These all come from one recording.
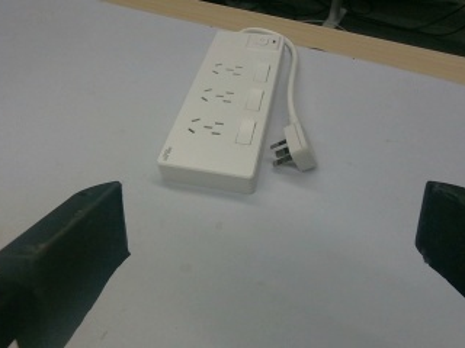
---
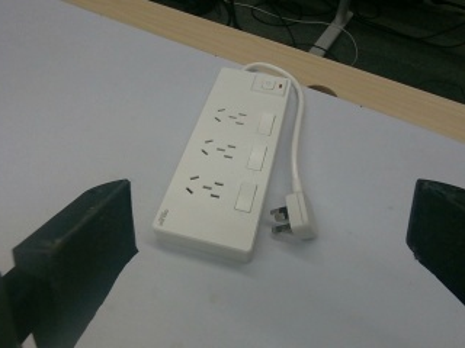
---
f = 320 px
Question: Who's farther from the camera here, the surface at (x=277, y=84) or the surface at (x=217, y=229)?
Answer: The surface at (x=277, y=84)

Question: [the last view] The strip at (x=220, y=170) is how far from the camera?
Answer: 11.5 inches

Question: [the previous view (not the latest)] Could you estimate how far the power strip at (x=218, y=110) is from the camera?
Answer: 12.1 inches

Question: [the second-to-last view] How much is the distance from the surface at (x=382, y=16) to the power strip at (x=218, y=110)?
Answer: 67.8 inches

